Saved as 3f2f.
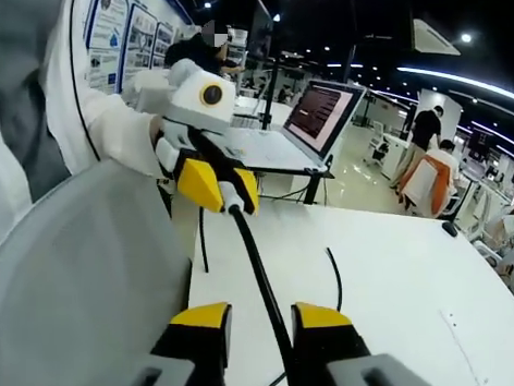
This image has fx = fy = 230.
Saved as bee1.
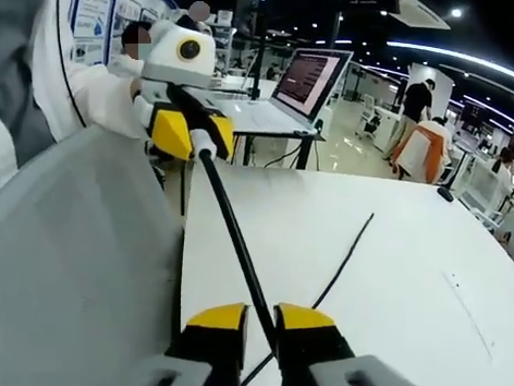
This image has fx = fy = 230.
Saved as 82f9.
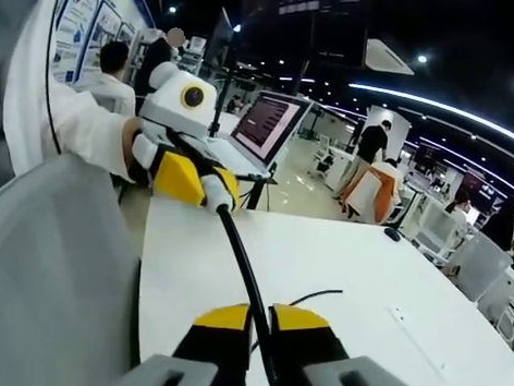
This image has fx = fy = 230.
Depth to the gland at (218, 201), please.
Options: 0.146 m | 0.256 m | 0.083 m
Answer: 0.146 m
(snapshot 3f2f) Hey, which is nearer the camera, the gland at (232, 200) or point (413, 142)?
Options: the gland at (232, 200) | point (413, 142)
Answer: the gland at (232, 200)
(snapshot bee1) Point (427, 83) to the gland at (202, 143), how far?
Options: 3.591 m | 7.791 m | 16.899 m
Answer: 3.591 m
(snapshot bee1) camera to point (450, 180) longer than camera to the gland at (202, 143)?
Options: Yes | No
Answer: Yes
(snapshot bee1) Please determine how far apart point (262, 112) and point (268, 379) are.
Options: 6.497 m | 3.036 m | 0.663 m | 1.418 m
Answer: 0.663 m
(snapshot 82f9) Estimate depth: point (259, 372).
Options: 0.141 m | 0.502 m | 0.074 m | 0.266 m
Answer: 0.266 m
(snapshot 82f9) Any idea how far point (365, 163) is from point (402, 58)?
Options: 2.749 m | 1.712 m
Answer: 1.712 m
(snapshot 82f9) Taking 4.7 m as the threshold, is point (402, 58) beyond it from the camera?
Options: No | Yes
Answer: No
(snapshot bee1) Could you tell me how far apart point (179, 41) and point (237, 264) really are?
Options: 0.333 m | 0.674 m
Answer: 0.333 m
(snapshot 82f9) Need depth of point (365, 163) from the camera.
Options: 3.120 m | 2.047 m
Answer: 3.120 m
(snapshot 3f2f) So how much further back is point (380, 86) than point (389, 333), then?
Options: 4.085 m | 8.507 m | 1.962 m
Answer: 4.085 m
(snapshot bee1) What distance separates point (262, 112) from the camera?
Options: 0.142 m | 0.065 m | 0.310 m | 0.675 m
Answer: 0.675 m
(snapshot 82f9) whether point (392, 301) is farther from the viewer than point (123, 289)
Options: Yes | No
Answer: Yes
